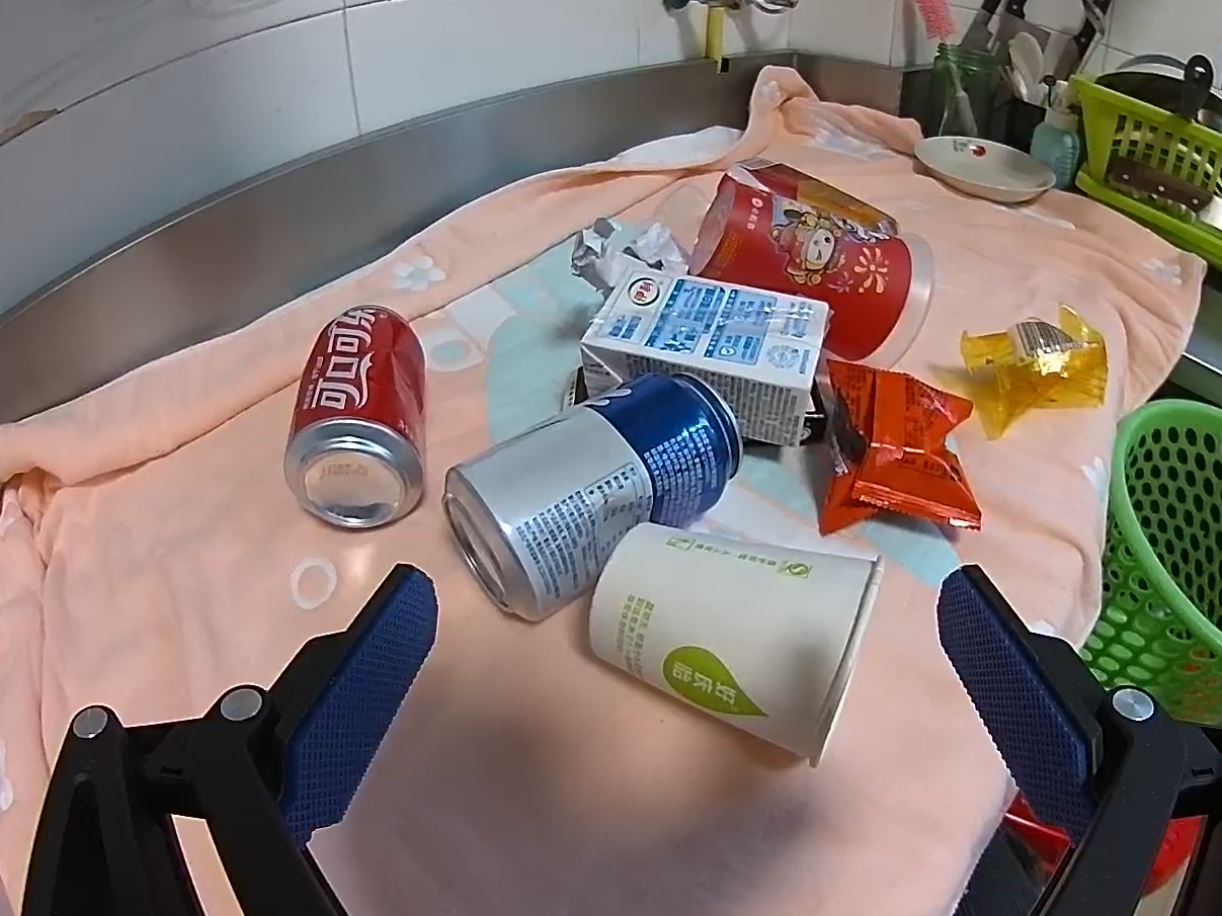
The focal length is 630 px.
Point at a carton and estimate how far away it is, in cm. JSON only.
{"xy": [704, 359], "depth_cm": 27.6}
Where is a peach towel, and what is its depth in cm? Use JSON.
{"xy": [582, 835], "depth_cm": 16.5}
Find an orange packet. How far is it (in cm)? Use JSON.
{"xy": [896, 450], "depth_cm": 25.9}
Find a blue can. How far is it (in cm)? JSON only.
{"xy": [582, 491], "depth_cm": 21.1}
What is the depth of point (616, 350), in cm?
28.3
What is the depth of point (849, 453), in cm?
27.2
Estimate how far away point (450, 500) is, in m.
0.215
